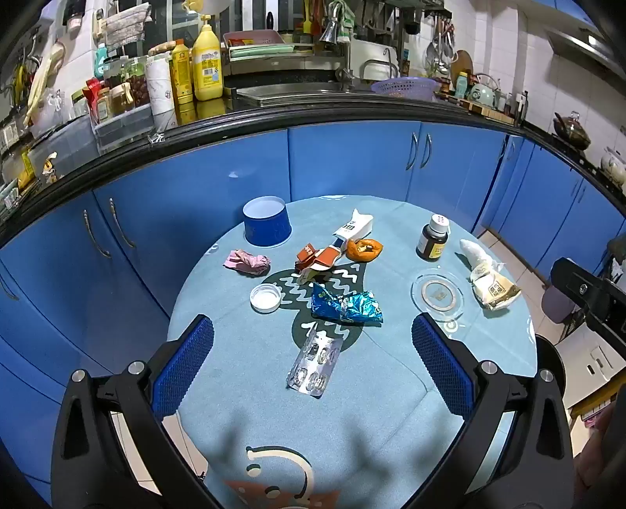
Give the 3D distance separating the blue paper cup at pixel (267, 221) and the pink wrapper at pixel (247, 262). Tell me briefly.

Around 7.4 cm.

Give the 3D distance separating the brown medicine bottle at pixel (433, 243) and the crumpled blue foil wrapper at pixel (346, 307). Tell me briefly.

Around 17.8 cm.

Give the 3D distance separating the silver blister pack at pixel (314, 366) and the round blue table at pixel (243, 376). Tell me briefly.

Around 7.9 cm.

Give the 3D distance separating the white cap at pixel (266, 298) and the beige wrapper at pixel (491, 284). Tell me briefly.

Around 33.5 cm.

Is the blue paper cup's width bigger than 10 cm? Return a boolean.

False

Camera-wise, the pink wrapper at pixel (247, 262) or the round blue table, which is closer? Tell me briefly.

The nearer one is the round blue table.

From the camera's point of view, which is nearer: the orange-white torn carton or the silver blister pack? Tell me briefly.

The silver blister pack is closest.

